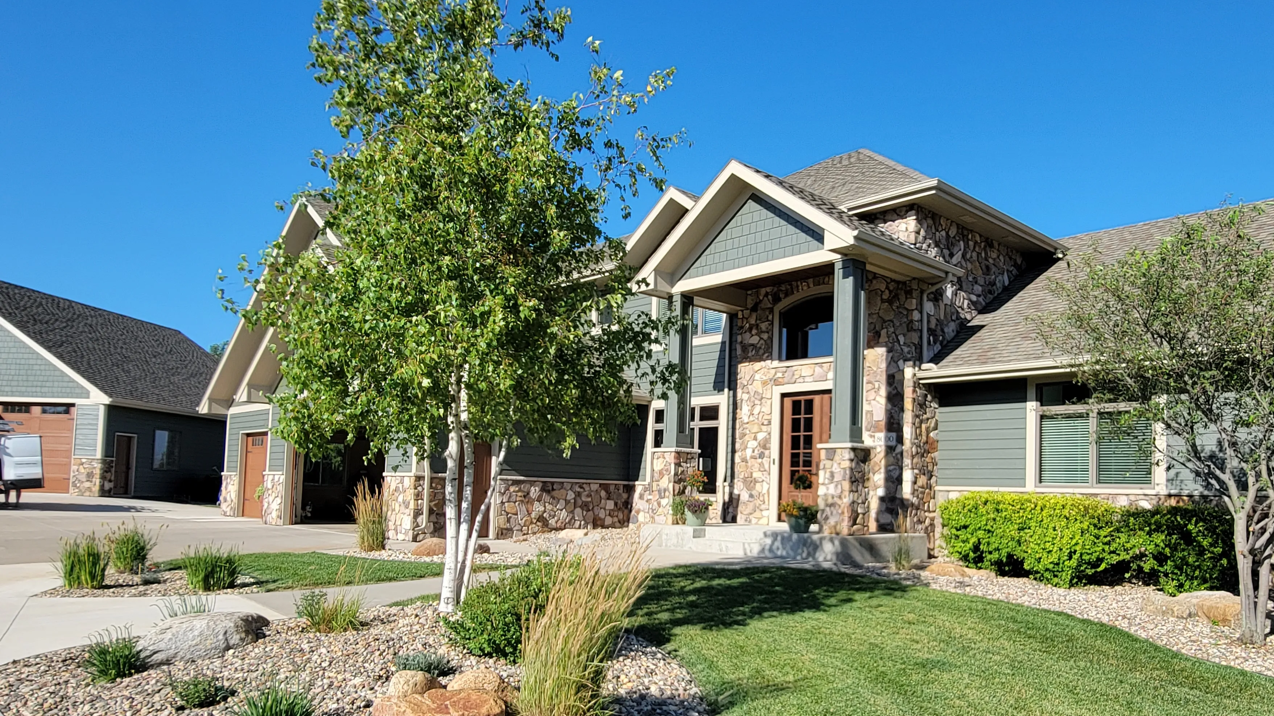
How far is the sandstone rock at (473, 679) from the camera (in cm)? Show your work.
Opposite edges: (447, 683), (506, 685)
Real size: about 35.0 cm
Size in the image = sqrt((506 - 447)^2 + (685 - 683)^2) = 59 px
Focal length: about 860 px
Distance from the camera = focal length * real size / size in the image = 860 * 35.0 / 59 = 510.2 cm
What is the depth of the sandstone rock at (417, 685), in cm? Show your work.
Opposite edges: (389, 684), (440, 684)
Real size: about 29.5 cm
Size in the image = 440 - 389 = 51 px
Distance from the camera = focal length * real size / size in the image = 860 * 29.5 / 51 = 497.5 cm
